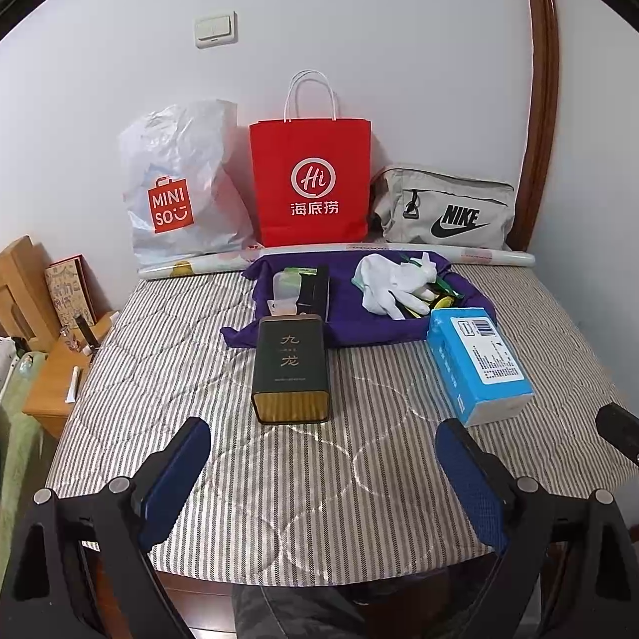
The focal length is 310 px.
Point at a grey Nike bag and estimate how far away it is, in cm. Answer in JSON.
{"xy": [421, 206], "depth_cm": 57.2}
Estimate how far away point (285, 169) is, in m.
0.516
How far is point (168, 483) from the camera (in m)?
0.075
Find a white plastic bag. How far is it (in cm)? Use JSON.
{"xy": [185, 208], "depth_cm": 48.2}
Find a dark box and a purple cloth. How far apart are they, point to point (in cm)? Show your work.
Dark box: pixel (291, 370), depth ≈ 31.5 cm
Purple cloth: pixel (351, 325), depth ≈ 40.5 cm
Offset across the image ≈ 8.7 cm
Depth offset = 40.5 - 31.5 = 9.0 cm
Total distance = √(offset across the image² + depth offset²) = √(8.7² + 9.0²) = 12.5 cm
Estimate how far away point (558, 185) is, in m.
0.554
